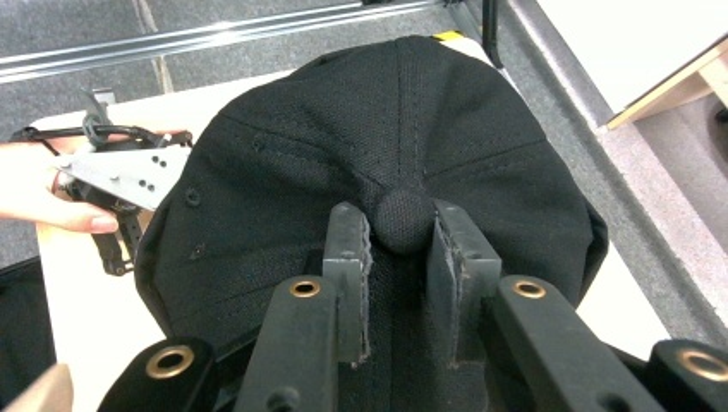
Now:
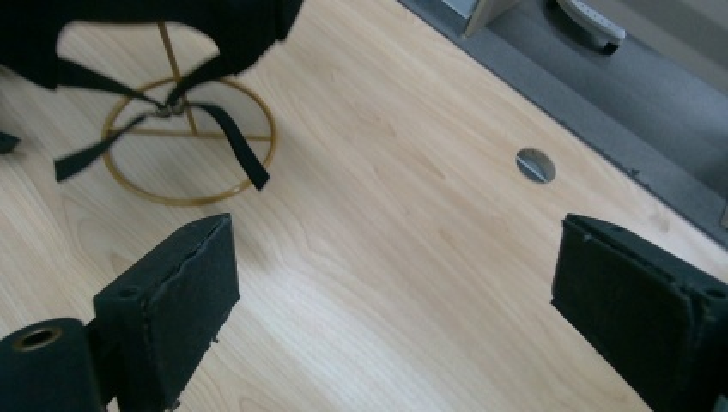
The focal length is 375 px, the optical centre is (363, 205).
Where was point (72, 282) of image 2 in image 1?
out of view
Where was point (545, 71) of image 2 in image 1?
[681, 194]
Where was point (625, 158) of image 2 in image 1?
out of view
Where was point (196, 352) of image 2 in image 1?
on the gripper
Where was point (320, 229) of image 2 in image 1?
out of view
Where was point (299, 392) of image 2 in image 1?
out of view
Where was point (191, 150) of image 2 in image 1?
hidden
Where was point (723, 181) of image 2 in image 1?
out of view
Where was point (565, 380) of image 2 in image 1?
out of view
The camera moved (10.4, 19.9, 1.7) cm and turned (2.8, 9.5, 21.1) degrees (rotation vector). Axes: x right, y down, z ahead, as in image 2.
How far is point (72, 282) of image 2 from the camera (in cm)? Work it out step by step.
In image 1: out of view, so can't triangulate
Estimated depth ≈ 28.3 cm
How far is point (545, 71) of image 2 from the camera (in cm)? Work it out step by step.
In image 1: (681, 194)
Lens distortion: small
Corrected for the turn = (681, 194) rotated by (-2.8, -9.5, -21.1) degrees = (568, 122)
Parallax in y = 122 − 71 = 51 px
Pixels from centre = 122 − 205 = -83 px
Depth = (focal length × move down − pixels from centre × move ahead) ÷ parallax = (375 × 19.9 − (-83) × 1.7) ÷ 51 = (7462.5 − (-141.1)) ÷ 51 = 7603.6 ÷ 51 = 149.1 cm
